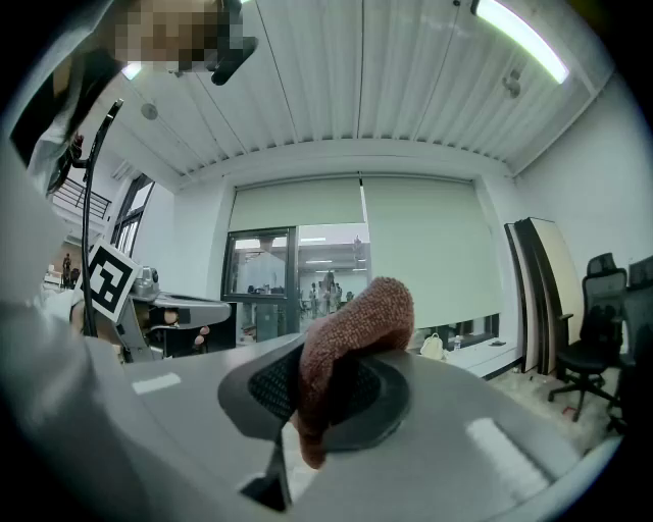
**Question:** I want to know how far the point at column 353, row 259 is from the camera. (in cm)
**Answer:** 168.5 centimetres.

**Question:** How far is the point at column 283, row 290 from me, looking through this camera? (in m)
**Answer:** 1.728 metres.

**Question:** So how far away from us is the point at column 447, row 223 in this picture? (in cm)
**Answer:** 159.0 centimetres.

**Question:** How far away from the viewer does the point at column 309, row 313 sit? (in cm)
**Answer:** 169.2 centimetres.

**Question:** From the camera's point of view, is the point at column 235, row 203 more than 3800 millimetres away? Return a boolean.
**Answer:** False

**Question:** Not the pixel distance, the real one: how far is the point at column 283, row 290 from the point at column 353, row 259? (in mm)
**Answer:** 875 millimetres.

